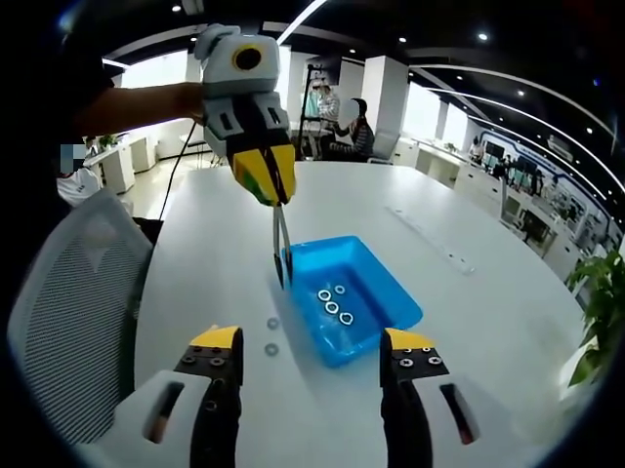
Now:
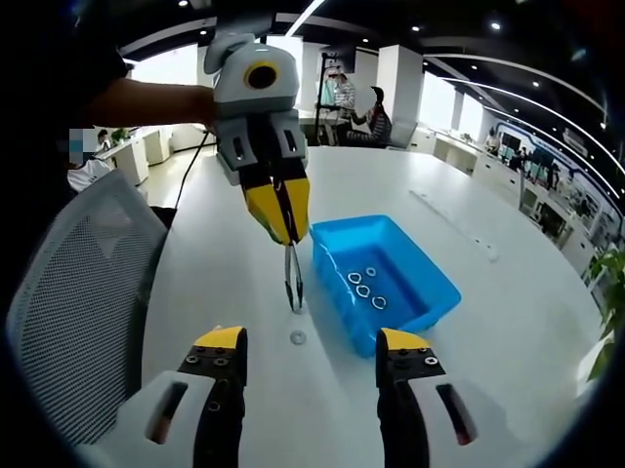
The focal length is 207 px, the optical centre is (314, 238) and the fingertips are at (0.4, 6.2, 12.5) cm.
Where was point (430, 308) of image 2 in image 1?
[394, 323]
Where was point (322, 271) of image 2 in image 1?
[294, 290]
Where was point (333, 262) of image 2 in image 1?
[304, 281]
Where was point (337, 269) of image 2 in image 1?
[308, 288]
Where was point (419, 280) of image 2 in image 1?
[385, 297]
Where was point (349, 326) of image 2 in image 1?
[317, 340]
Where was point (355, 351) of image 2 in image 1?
[324, 363]
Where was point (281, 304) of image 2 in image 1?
[258, 317]
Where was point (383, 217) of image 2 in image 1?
[352, 238]
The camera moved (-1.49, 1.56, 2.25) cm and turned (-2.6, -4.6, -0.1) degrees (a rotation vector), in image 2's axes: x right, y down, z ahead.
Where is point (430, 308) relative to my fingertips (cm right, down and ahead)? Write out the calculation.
In image 1: (394, 323)
Lens distortion: too large to triangulate
Depth by eye ≈ 21.1 cm
Right of the camera ≈ 14.0 cm
Down from the camera ≈ 8.5 cm
From the fingertips = (right, down, depth) - fingertips = (14.0, 8.5, 21.1) - (0.4, 6.2, 12.5) = (13.6, 2.3, 8.6) cm
If I closed now, would that point be between the fingertips? no
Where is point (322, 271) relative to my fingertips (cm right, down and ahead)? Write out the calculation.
In image 1: (294, 290)
Lens distortion: too large to triangulate
Depth by eye ≈ 24.6 cm
Right of the camera = (x - centre x) × depth / focal length = (322 - 314) × 24.6 / 207 = 1.0 cm
Down from the camera = (y - centre y) × depth / focal length = (271 - 238) × 24.6 / 207 = 3.9 cm
From the fingertips = (right, down, depth) - fingertips = (1.0, 3.9, 24.6) - (0.4, 6.2, 12.5) = (0.6, -2.3, 12.1) cm
If I closed now, would that point be between the fingertips? no
